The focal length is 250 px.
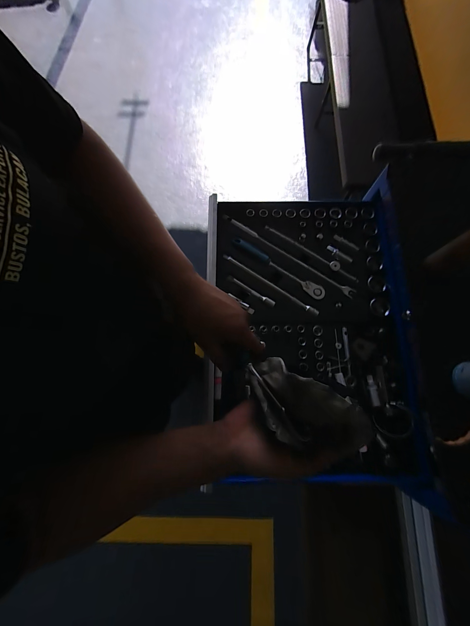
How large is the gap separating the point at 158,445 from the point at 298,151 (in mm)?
1936

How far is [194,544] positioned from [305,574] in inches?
27.91

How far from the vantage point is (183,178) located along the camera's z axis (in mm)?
1572

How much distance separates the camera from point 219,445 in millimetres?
288

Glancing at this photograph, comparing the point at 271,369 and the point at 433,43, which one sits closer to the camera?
the point at 271,369

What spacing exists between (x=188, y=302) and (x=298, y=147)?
1.875 m

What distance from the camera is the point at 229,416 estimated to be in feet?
1.016

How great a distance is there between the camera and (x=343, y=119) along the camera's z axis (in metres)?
1.454

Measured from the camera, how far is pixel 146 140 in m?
1.672

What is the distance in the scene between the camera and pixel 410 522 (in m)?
1.264

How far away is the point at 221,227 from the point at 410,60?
1421 millimetres

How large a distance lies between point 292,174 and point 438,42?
0.800m

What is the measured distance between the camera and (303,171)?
1.604m

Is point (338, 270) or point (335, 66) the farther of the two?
point (335, 66)

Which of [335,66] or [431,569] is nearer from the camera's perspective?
[431,569]

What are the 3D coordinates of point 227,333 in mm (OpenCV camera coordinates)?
(-10, 27, 315)

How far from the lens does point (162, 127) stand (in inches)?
63.83

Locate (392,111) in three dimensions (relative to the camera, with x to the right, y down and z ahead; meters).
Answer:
(0.840, -1.073, 1.304)

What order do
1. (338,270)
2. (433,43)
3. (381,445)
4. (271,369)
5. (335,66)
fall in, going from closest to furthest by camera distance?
1. (271,369)
2. (381,445)
3. (338,270)
4. (433,43)
5. (335,66)

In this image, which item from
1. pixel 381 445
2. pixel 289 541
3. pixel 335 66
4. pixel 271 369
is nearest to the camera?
pixel 271 369

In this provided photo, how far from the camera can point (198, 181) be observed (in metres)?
1.634

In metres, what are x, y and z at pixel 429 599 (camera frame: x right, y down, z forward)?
(0.862, 1.271, 1.086)

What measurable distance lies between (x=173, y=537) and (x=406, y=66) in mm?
2463
